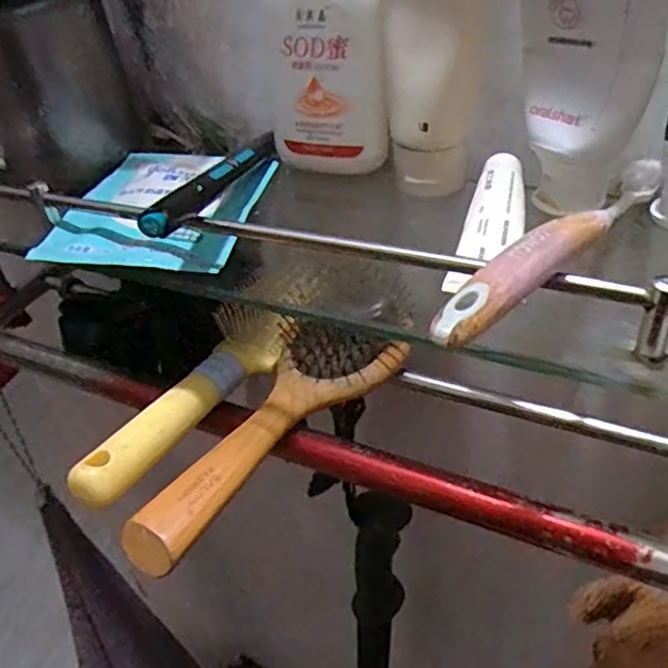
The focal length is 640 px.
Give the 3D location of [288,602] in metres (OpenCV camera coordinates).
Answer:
(-0.059, 0.349, 0.828)

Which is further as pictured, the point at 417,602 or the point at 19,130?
the point at 417,602

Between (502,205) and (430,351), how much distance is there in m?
0.135

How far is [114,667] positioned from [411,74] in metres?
0.630

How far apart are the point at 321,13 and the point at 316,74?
0.084 feet

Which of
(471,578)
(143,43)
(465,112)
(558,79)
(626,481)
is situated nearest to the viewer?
(558,79)

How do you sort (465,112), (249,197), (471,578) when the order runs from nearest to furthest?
(465,112)
(249,197)
(471,578)

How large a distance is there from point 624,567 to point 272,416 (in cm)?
15.9

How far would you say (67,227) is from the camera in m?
0.298

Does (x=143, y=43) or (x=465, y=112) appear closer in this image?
(x=465, y=112)

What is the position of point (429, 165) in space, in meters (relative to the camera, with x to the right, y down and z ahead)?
(0.043, -0.076, 0.288)

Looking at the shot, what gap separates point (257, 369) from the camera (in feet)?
1.110

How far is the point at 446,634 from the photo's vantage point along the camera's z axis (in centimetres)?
57.6

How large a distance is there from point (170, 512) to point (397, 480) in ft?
0.324

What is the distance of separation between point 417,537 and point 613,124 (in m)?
0.410

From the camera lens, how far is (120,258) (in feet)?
0.879

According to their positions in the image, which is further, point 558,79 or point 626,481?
point 626,481

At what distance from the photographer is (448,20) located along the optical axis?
9.90 inches

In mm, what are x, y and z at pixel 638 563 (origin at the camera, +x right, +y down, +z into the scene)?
(117, 88, 244)

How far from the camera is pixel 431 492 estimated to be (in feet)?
0.921

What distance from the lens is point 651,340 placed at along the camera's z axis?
0.194m

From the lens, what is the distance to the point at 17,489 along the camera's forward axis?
1530mm

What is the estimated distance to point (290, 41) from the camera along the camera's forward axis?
29.0cm
